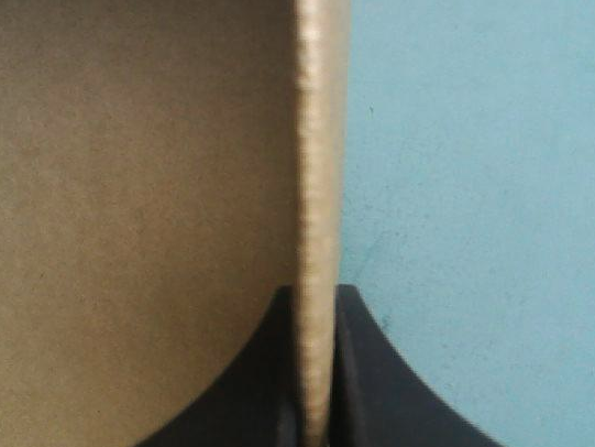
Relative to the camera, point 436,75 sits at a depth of 38 cm.
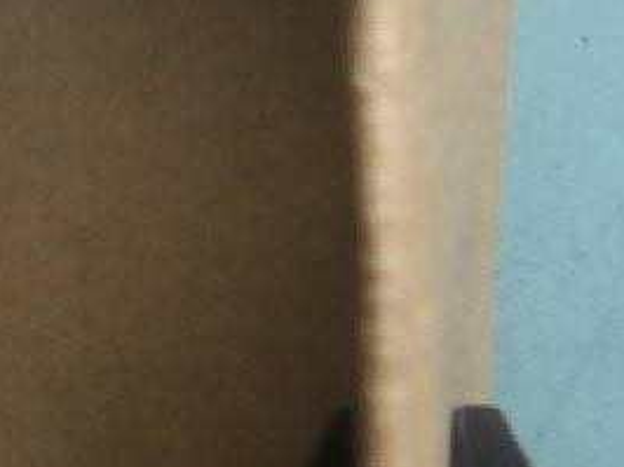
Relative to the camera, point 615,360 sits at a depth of 35 cm.
